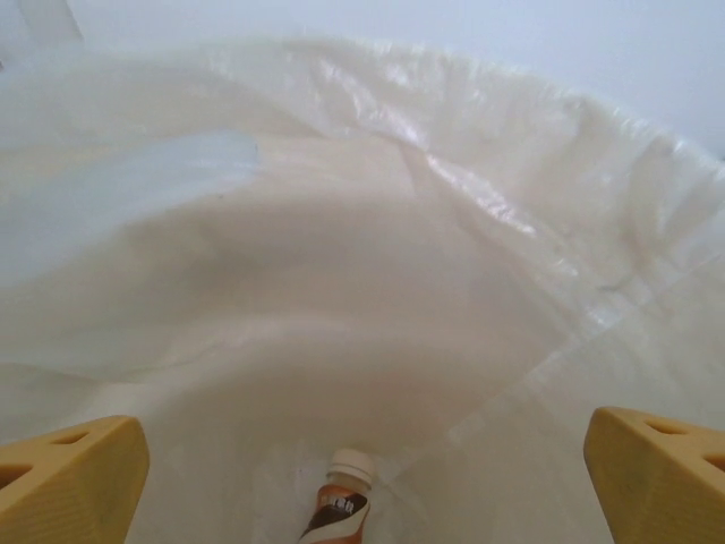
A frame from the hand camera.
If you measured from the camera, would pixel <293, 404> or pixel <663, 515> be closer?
Pixel <663, 515>
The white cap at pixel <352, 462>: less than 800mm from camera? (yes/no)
Yes
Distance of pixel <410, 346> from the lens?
238mm
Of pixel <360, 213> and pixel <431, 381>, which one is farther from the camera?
Pixel <431, 381>
